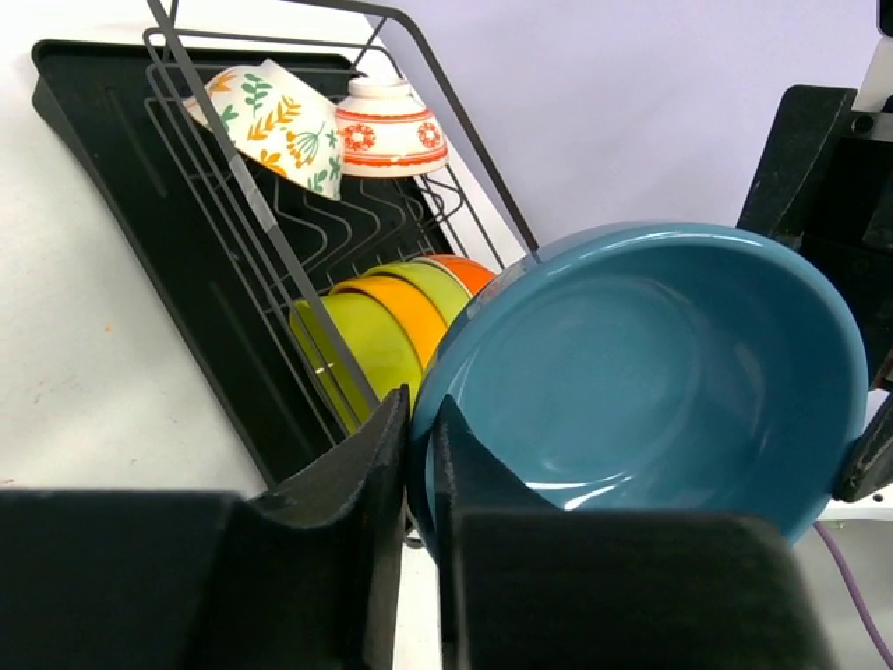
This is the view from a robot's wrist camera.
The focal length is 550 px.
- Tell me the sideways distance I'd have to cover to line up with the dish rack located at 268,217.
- left 94 millimetres
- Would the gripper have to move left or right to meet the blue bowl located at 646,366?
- right
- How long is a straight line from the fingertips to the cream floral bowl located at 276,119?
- roughly 259 millimetres
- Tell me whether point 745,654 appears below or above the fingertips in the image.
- below
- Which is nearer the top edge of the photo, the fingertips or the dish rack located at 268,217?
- the dish rack located at 268,217
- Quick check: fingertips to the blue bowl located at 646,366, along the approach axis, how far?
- roughly 16 millimetres
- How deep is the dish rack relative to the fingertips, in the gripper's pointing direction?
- roughly 161 millimetres
